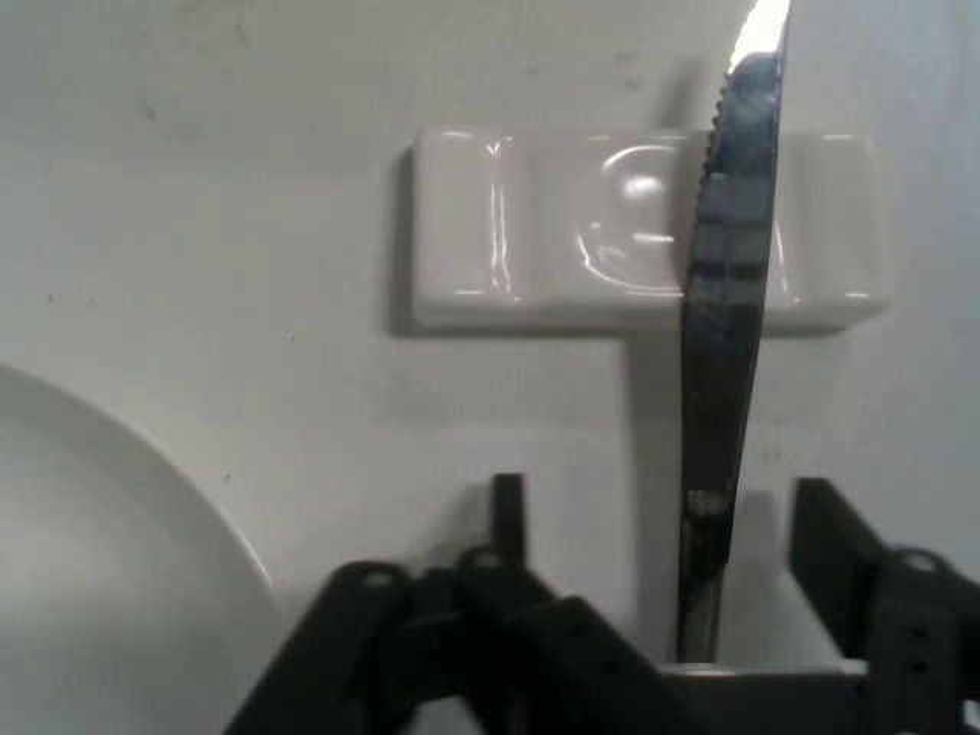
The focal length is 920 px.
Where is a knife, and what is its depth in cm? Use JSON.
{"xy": [720, 291], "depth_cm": 18.7}
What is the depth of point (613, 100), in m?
0.208
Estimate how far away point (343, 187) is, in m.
0.201
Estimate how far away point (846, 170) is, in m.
0.193
